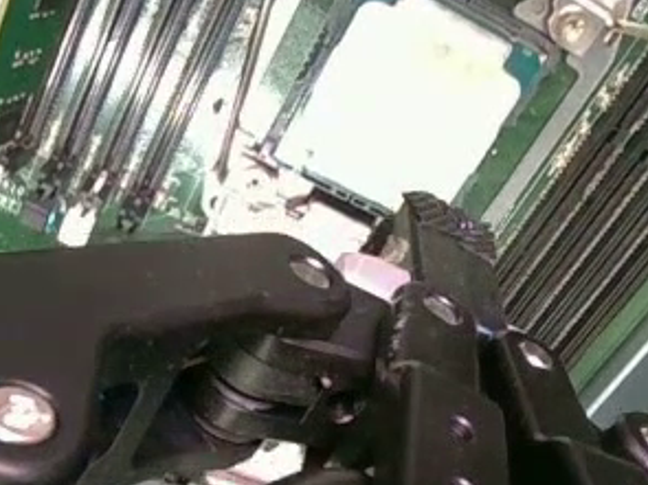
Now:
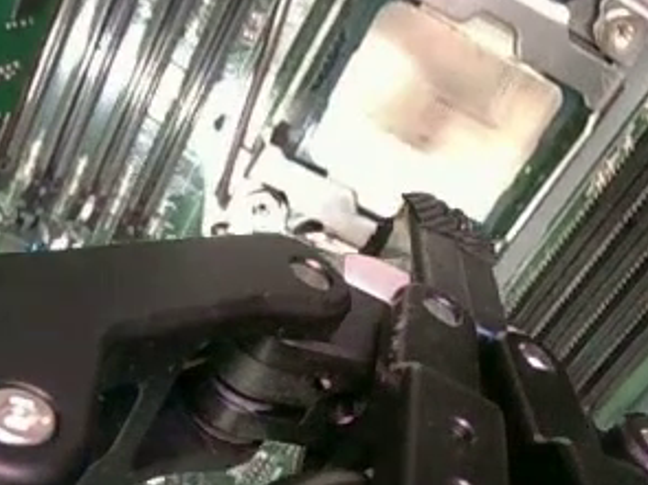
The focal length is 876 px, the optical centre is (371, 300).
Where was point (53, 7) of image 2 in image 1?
[72, 1]
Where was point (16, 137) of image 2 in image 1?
[38, 117]
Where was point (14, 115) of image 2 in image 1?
[36, 97]
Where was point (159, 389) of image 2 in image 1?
on the gripper
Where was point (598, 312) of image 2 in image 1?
[562, 284]
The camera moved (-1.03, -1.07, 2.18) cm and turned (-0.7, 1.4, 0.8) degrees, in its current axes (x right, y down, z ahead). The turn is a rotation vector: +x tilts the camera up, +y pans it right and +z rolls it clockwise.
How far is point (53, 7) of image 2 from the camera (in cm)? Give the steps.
Same point in image 1: (72, 1)
Lens distortion: small
Corrected for the turn = (72, 1) rotated by (0.7, -1.4, -0.8) degrees = (42, -9)
Parallax in y = -9 - 7 = -16 px
Pixels from centre = -9 - 300 = -309 px
Depth = (focal length · move down - pixels from centre · move ahead) / parallax = (876 · (-1.07) - (-309) · 2.18) / (-16) = (-937.32 - (-673.62)) / (-16) = -263.7 / (-16) = 16.5 cm
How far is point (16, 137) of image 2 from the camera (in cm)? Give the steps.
Same point in image 1: (38, 117)
Lens distortion: small
Corrected for the turn = (38, 117) rotated by (0.7, -1.4, -0.8) degrees = (10, 109)
Parallax in y = 109 - 137 = -28 px
Pixels from centre = 109 - 300 = -191 px
Depth = (focal length · move down - pixels from centre · move ahead) / parallax = (876 · (-1.07) - (-191) · 2.18) / (-28) = (-937.32 - (-416.38)) / (-28) = -520.94 / (-28) = 18.6 cm
